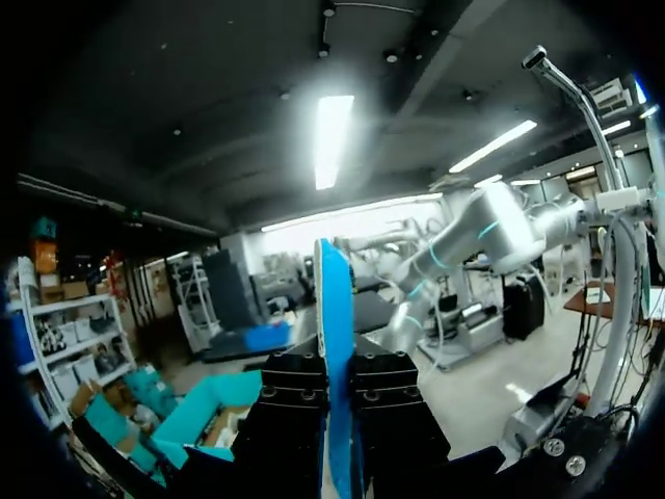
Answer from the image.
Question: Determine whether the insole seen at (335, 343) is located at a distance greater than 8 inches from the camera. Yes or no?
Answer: no

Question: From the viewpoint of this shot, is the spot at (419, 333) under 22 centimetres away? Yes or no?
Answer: no

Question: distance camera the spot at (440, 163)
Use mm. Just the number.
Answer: 4079

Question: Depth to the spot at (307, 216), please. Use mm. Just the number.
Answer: 4721

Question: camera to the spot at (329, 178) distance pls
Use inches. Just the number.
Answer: 112.3

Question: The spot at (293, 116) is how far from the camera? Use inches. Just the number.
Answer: 88.2

